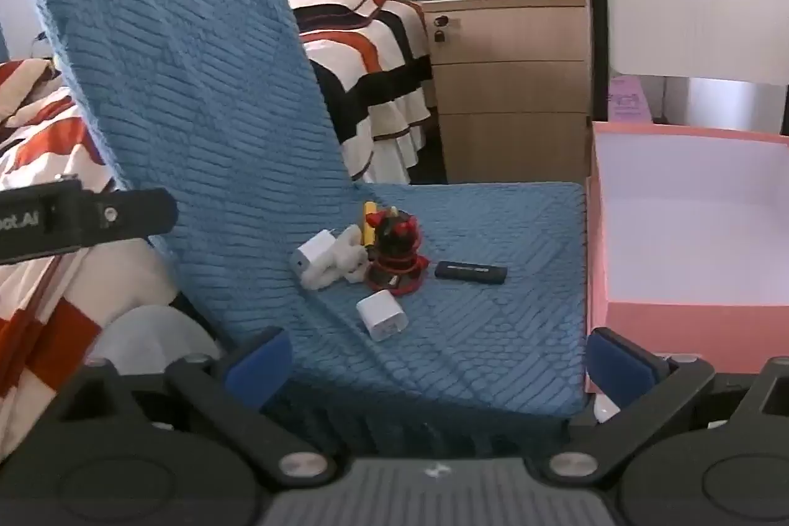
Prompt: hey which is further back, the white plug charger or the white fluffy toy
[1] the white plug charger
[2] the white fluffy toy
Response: [2] the white fluffy toy

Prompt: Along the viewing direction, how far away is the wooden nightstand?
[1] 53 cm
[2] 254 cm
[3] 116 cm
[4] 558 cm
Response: [3] 116 cm

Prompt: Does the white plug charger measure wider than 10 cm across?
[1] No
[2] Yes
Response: [1] No

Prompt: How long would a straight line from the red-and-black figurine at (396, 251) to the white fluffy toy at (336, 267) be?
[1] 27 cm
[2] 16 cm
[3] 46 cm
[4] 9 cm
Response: [4] 9 cm

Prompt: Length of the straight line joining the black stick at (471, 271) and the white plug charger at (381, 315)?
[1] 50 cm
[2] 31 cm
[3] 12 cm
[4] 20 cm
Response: [3] 12 cm

